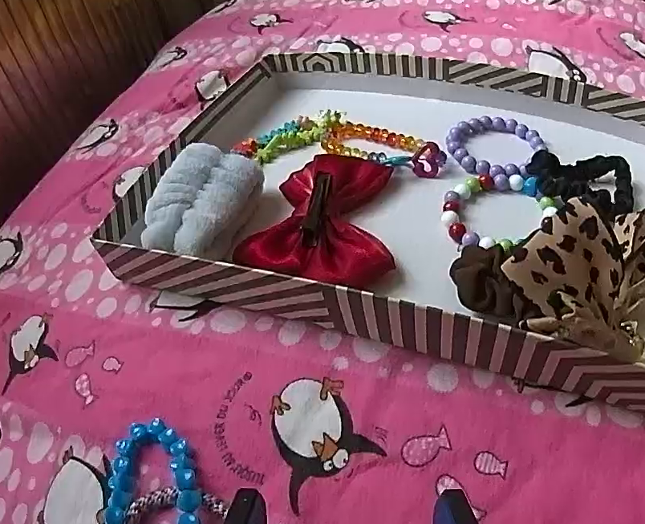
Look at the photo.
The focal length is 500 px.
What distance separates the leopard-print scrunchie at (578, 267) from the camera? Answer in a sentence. That's 16.2 cm.
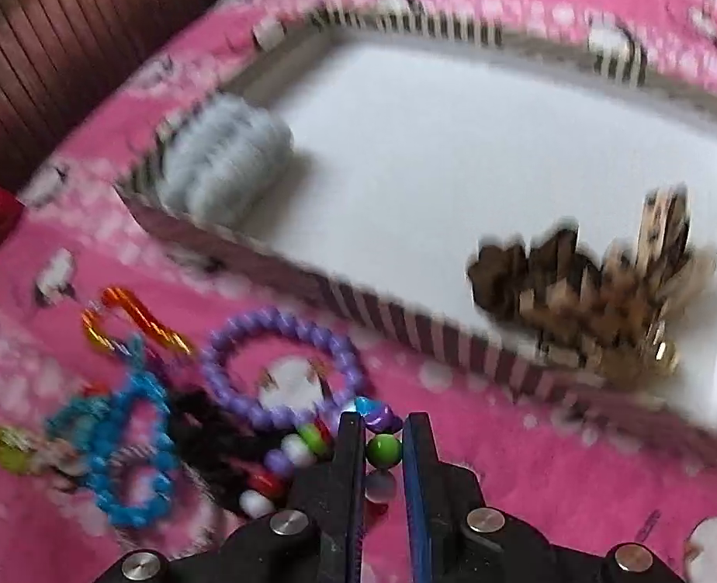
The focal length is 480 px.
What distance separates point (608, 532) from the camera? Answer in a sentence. That's 14.5 cm.
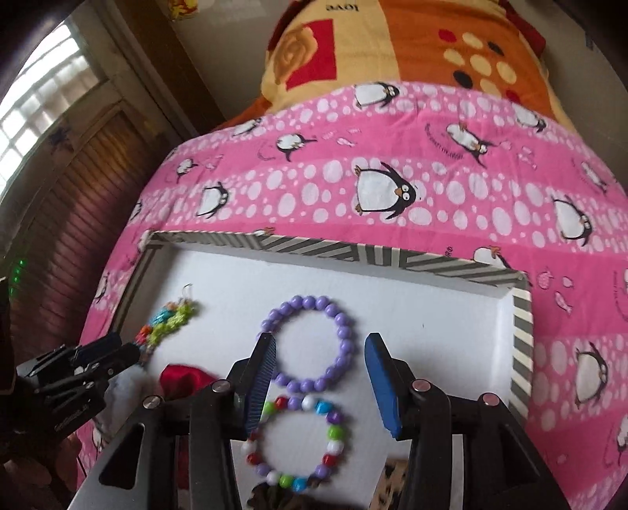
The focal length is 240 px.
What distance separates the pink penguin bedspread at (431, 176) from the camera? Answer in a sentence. That's 17.8 cm.
